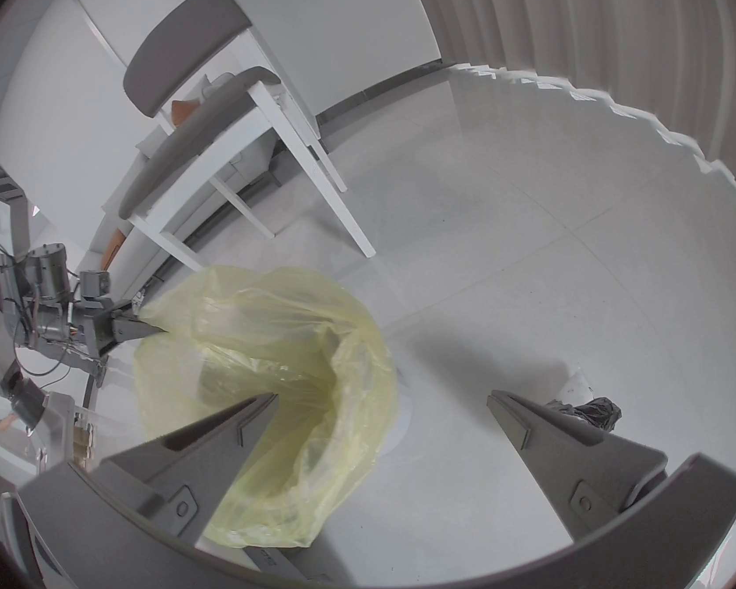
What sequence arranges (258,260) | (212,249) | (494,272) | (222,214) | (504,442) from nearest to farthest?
(504,442)
(494,272)
(258,260)
(212,249)
(222,214)

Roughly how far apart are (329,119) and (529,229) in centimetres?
176.4

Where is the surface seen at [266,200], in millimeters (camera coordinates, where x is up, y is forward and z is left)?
(504, 1125, 555)

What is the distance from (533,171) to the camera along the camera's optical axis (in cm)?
45.2

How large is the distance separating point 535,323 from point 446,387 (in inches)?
7.10

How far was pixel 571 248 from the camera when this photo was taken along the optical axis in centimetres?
33.2

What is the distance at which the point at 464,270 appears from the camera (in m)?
0.422

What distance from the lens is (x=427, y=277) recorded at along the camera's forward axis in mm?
454

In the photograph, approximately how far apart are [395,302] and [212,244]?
1.289m

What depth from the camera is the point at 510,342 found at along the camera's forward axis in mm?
323

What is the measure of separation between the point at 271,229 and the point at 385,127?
2.431 feet

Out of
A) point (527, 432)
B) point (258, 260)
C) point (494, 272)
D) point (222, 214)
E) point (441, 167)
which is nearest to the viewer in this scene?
point (527, 432)

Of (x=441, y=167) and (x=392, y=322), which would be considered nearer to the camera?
(x=392, y=322)

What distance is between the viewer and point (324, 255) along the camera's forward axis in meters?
0.646

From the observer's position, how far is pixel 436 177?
598 mm

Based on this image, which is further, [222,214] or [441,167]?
[222,214]

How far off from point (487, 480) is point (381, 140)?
116.0 centimetres

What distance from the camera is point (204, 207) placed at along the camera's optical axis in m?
1.060

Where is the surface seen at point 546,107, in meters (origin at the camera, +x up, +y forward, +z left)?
(0.717, 0.555, -0.682)

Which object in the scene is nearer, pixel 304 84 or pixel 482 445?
pixel 482 445

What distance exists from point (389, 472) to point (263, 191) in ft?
4.747

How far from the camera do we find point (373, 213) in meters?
0.637

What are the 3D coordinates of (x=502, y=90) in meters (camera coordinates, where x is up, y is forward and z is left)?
(0.989, 0.745, -0.646)
